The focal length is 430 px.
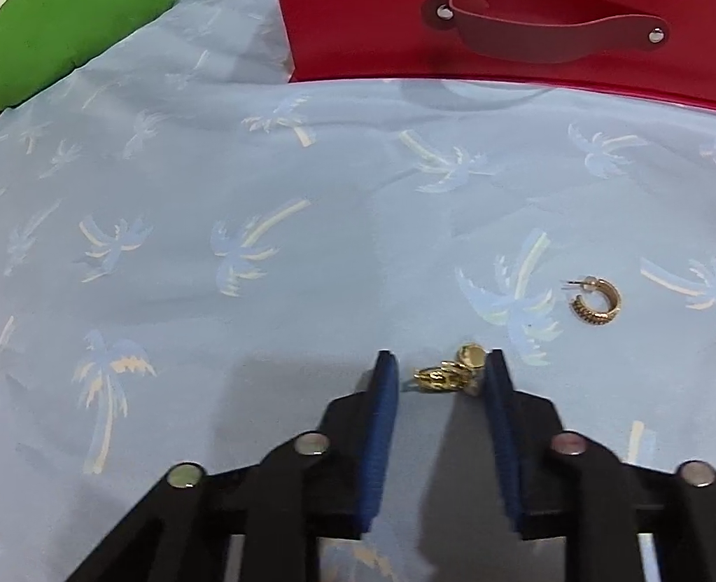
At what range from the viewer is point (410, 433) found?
0.121 meters

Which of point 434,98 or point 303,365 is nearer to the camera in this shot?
point 303,365

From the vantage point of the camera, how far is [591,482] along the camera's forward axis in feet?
0.207

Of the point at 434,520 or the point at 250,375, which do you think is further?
the point at 250,375

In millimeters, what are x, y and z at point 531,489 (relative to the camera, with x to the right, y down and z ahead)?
(30, 37, 69)

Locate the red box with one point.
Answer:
(509, 27)

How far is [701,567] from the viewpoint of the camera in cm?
3.9

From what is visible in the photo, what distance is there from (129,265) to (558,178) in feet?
0.648

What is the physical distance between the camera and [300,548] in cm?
5.8

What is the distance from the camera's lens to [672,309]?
0.422 feet

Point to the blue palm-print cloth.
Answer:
(229,216)

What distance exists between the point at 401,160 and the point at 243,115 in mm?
106

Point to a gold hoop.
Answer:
[597, 302]

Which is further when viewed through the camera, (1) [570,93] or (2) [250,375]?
(1) [570,93]

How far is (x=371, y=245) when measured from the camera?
164 mm

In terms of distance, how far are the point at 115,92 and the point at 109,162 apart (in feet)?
0.364

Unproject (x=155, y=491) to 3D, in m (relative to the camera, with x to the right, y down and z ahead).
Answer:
(-0.040, 0.039, 0.070)

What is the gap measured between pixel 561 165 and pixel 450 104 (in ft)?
0.231

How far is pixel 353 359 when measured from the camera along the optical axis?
0.138 m

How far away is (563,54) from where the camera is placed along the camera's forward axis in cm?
18.6
